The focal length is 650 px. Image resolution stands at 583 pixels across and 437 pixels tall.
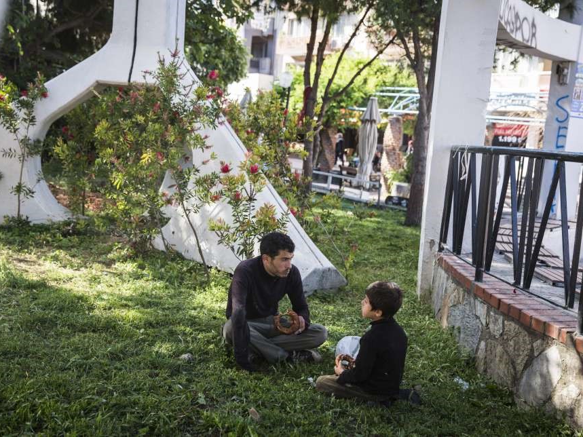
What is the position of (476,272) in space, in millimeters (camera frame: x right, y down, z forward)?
(1362, 398, 4799)

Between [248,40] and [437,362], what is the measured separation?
3706cm

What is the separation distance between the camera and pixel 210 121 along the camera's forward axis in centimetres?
711

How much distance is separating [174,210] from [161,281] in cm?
145

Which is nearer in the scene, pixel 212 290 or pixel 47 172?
pixel 212 290

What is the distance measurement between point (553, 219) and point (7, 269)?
22.9 feet

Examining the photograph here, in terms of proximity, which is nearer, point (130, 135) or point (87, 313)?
point (87, 313)

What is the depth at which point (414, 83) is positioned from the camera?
30600 mm

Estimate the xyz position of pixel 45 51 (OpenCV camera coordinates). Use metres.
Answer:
(-5.30, -3.60, 14.06)

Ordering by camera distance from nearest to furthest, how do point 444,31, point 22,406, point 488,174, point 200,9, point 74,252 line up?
point 22,406
point 488,174
point 444,31
point 74,252
point 200,9

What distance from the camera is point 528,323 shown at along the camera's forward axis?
3.86 metres

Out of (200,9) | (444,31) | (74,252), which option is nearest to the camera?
(444,31)

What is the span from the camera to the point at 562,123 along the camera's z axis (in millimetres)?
10157

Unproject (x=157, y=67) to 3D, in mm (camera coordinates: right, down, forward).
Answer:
(-1667, -1873, 8073)

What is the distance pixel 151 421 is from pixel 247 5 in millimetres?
12375

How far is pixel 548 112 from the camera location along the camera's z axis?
10353 mm

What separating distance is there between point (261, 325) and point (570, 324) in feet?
6.55

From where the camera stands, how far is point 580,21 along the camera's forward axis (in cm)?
999

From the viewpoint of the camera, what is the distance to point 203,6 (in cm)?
1378

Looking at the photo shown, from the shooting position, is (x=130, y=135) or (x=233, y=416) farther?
(x=130, y=135)

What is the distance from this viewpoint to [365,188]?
18653 millimetres

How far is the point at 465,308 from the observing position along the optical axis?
4935mm

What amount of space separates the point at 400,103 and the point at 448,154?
63.5 ft
